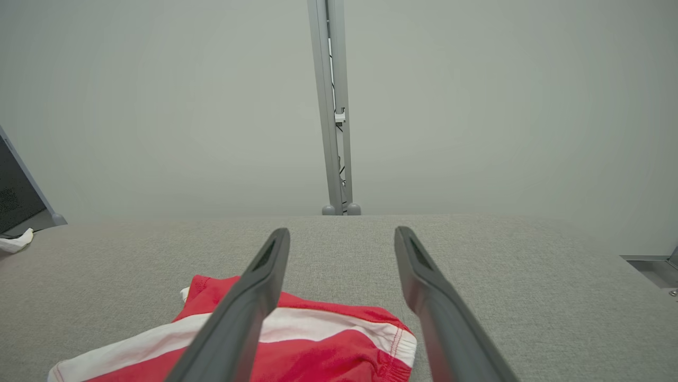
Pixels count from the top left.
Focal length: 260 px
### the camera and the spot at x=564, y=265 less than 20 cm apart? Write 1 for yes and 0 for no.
0

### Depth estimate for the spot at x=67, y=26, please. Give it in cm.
59 cm from the camera.

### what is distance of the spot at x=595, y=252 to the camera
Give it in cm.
33 cm.

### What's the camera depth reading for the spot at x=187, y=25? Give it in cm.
Estimated at 58 cm.

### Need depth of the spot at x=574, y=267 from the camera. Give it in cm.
The camera is 31 cm from the spot at x=574, y=267.

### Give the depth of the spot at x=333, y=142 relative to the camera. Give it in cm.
Estimated at 68 cm.

